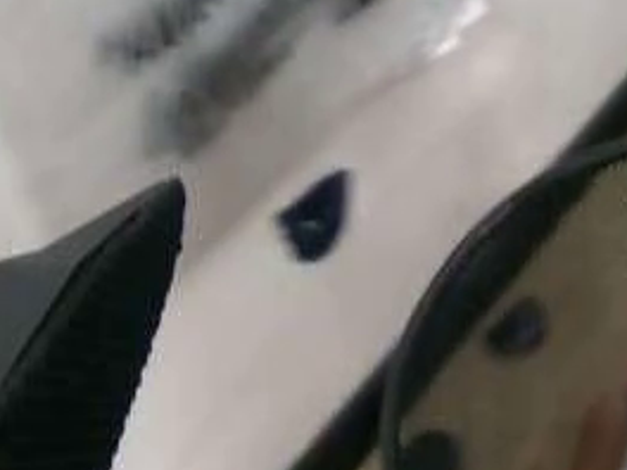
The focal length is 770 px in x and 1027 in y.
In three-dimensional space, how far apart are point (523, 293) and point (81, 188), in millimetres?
approximately 274 mm
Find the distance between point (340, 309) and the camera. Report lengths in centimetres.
approximately 63.9 cm
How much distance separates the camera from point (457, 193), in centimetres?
approximately 67.5 cm
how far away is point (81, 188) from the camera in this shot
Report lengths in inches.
approximately 19.7 in
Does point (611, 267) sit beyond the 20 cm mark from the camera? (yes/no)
yes
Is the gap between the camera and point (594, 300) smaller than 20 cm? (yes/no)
no
